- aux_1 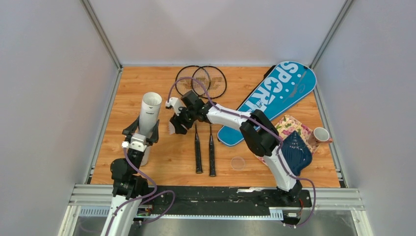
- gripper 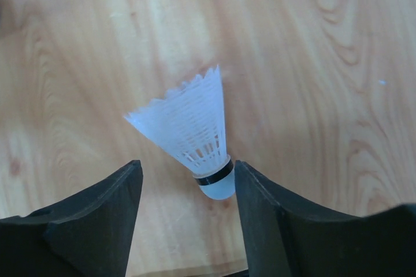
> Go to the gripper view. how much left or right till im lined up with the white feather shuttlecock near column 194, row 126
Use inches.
0.4 inches to the right
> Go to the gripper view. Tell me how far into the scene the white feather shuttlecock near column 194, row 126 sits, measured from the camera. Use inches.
6.8 inches
